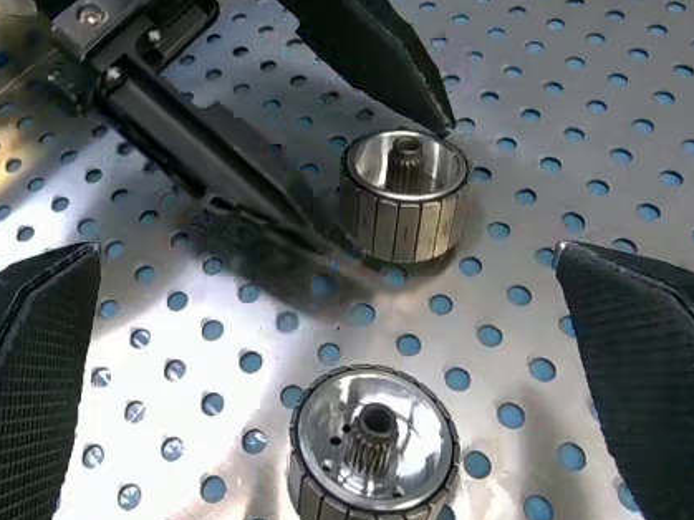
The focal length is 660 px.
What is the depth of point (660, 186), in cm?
19.8
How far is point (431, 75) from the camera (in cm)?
18.7
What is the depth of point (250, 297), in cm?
19.7
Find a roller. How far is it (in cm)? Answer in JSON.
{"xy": [375, 461], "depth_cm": 13.6}
